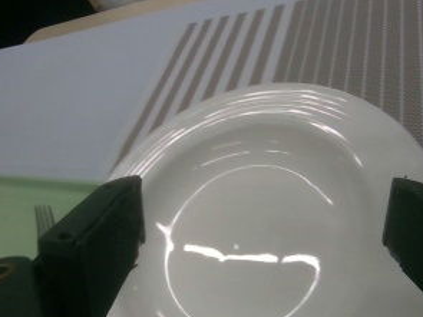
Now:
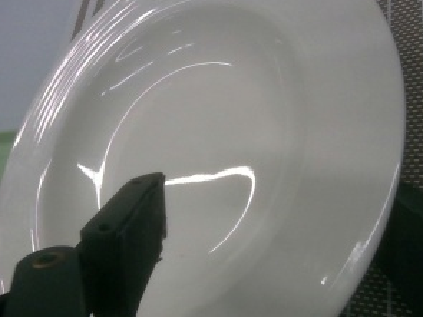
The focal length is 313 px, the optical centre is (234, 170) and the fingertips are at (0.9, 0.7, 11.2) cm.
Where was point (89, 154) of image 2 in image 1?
[161, 217]
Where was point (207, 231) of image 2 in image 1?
[270, 308]
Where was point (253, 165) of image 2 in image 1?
[316, 254]
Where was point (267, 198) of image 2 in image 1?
[331, 287]
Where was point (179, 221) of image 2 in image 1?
[241, 295]
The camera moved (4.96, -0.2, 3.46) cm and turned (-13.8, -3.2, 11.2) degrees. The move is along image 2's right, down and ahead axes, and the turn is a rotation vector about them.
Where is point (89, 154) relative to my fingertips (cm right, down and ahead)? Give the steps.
In image 1: (161, 217)
Lens distortion: small
Corrected for the turn = (161, 217) rotated by (13.8, 3.2, -11.2) degrees = (183, 153)
Shift in x = 183 - 89 = 94 px
Pixels from centre = 183 - 234 = -51 px
Depth = (focal length * move right - pixels from centre * move ahead) / shift = (313 * 4.96 - (-51) * 3.46) / 94 = (1552.48 - (-176.46)) / 94 = 1728.94 / 94 = 18.4 cm
Right of the camera = (x - centre x) * depth / focal length = (89 - 234) * 18.4 / 313 = -8.5 cm
Down from the camera = (y - centre y) * depth / focal length = (154 - 170) * 18.4 / 313 = -0.9 cm
From the fingertips = (right, down, depth) - fingertips = (-8.5, -0.9, 18.4) - (0.9, 0.7, 11.2) = (-9.4, -1.6, 7.2) cm
Between the fingers? no
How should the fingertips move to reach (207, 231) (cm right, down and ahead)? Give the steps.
In image 1: (270, 308)
Lens distortion: small
Corrected for the turn = (270, 308) rotated by (13.8, 3.2, -11.2) degrees = (302, 216)
Shift in x = 302 - 207 = 95 px
Pixels from centre = 302 - 234 = 68 px
Depth = (focal length * move right - pixels from centre * move ahead) / shift = (313 * 4.96 - 68 * 3.46) / 95 = (1552.48 - 235.28) / 95 = 1317.2 / 95 = 13.9 cm
Right of the camera = (x - centre x) * depth / focal length = (207 - 234) * 13.9 / 313 = -1.2 cm
Down from the camera = (y - centre y) * depth / focal length = (231 - 170) * 13.9 / 313 = 2.7 cm
From the fingertips = (right, down, depth) - fingertips = (-1.2, 2.7, 13.9) - (0.9, 0.7, 11.2) = (-2.1, 2.0, 2.7) cm
Between the fingers? no
